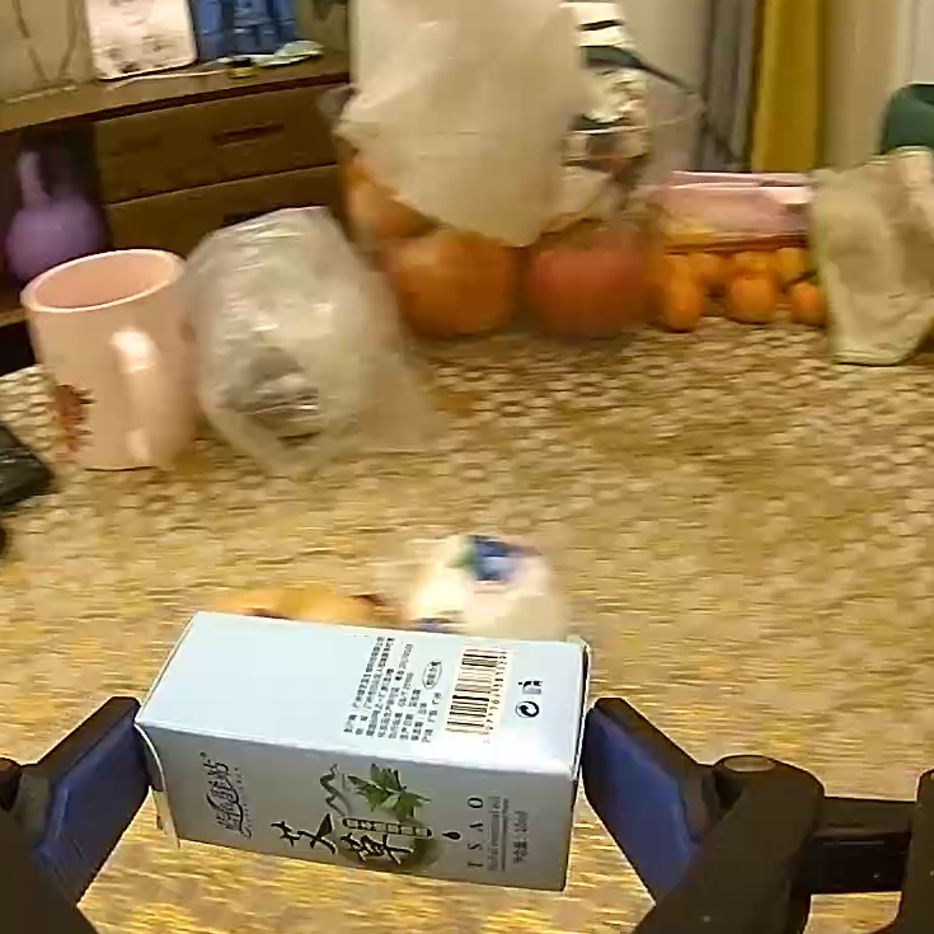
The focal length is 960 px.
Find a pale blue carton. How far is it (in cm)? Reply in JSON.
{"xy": [371, 747], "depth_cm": 12.9}
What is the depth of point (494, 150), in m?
0.474
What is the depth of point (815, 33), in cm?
145.6
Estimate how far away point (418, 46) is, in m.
0.441
